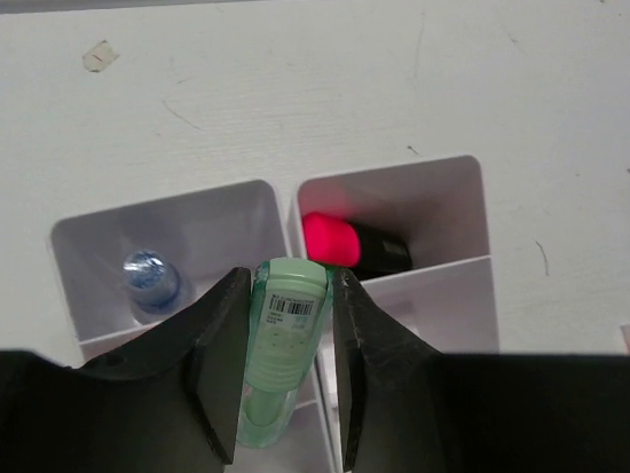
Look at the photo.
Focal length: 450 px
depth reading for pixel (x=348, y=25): 0.409 m
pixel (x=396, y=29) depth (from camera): 0.417 m
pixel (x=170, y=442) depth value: 0.064 m
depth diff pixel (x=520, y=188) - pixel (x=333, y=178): 0.175 m
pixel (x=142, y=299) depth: 0.188 m
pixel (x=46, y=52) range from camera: 0.353 m
